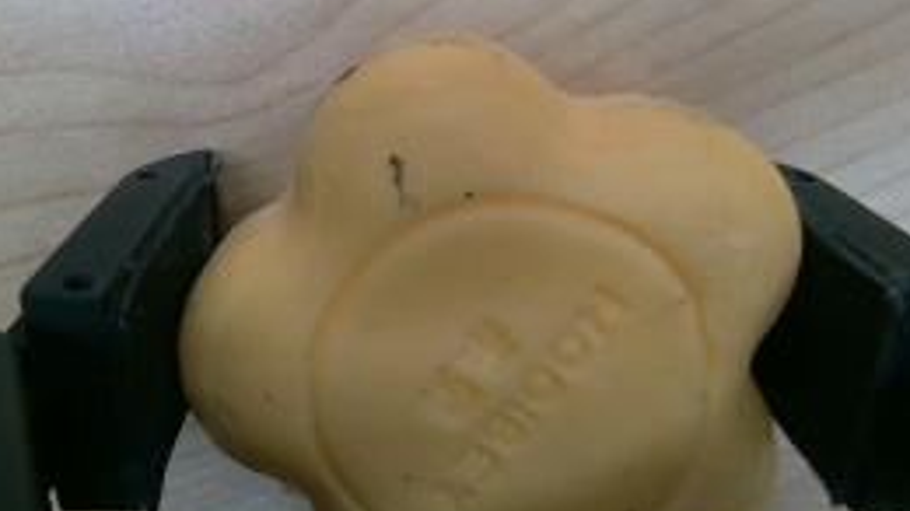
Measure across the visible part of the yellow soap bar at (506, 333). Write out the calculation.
Physical span ≈ 4.9 cm
Edge pixels: (194, 296), (746, 363)
Apparent span = √((746 - 194)² + (363 - 296)²) = 556 px
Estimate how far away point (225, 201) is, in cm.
10.4
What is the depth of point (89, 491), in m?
0.07
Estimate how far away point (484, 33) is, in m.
0.10
